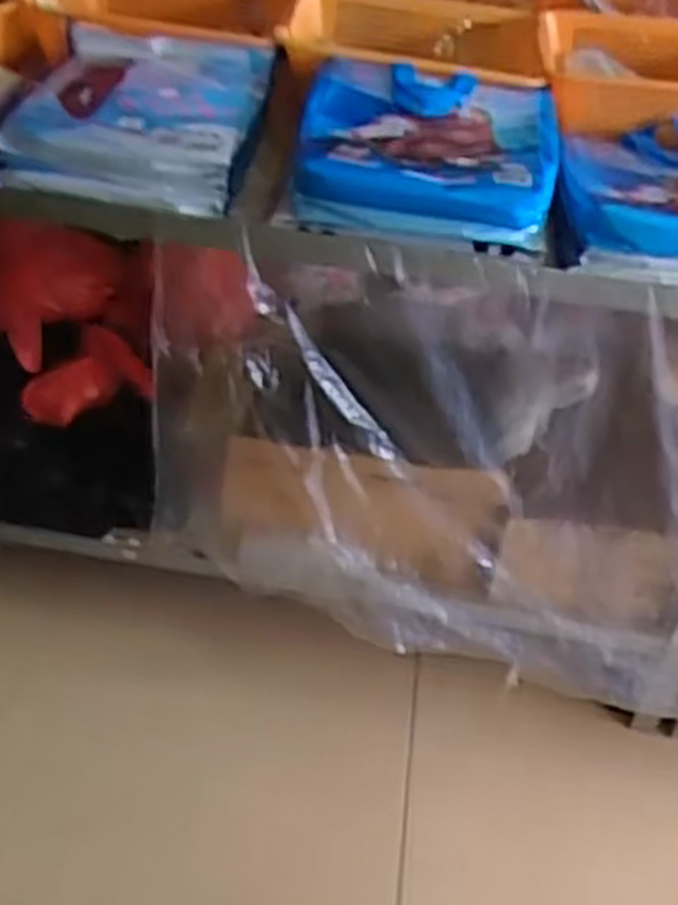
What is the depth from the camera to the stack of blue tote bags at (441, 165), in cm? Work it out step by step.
Edges: (299, 137), (559, 169)
Physical size across the view ~ 31.8 cm
Size in the image = sqrt((559 - 299)**2 + (169 - 137)**2) = 262 px
Focal length ~ 1010 px
Distance from the camera = focal length * physical size / size in the image = 1010 * 31.8 / 262 = 122.6 cm
